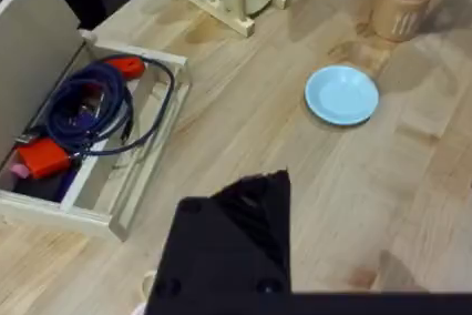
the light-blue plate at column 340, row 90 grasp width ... 8 centimeters
